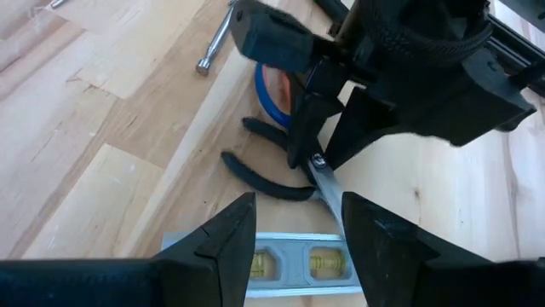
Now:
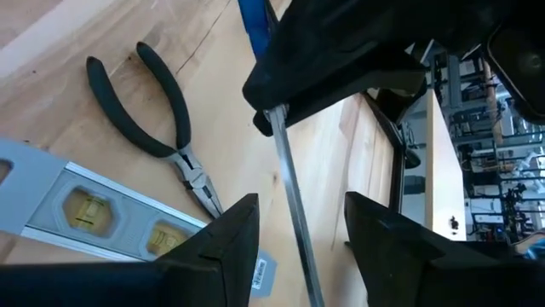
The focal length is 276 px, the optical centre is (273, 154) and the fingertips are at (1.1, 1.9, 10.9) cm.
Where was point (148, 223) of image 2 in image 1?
[304, 254]
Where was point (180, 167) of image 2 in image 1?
[324, 200]
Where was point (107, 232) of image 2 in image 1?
[276, 274]
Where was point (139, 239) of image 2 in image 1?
[302, 270]
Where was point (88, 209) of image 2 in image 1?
[255, 261]
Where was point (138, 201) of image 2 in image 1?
[289, 240]
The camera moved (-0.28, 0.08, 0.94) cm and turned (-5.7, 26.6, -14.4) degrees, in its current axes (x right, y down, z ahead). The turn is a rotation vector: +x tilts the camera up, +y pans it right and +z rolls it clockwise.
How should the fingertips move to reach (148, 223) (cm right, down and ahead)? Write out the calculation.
In image 1: (304, 254)
Lens distortion: small
Without the rotation = (304, 254) rotated by (5.7, -26.6, 14.4) degrees = (149, 218)
Shift in y = 218 - 223 = -5 px, too small to triangulate
Estimated depth ~ 17.1 cm
Right of the camera = (x - centre x) * depth / focal length = (148 - 273) * 17.1 / 276 = -7.7 cm
Down from the camera = (y - centre y) * depth / focal length = (223 - 154) * 17.1 / 276 = 4.3 cm
Offset = (right, down, depth) - fingertips = (-7.7, 4.3, 17.1) - (1.1, 1.9, 10.9) = (-8.8, 2.4, 6.2) cm
Between the fingers? no
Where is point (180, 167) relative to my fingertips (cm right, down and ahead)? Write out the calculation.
In image 1: (324, 200)
Lens distortion: small
Without the rotation = (324, 200) rotated by (5.7, -26.6, 14.4) degrees = (185, 168)
Shift in x = 185 - 180 = 5 px, too small to triangulate
Estimated depth ~ 20.0 cm
Right of the camera = (x - centre x) * depth / focal length = (180 - 273) * 20.0 / 276 = -6.7 cm
Down from the camera = (y - centre y) * depth / focal length = (167 - 154) * 20.0 / 276 = 0.9 cm
Offset = (right, down, depth) - fingertips = (-6.7, 0.9, 20.0) - (1.1, 1.9, 10.9) = (-7.8, -1.0, 9.1) cm
Between the fingers? no
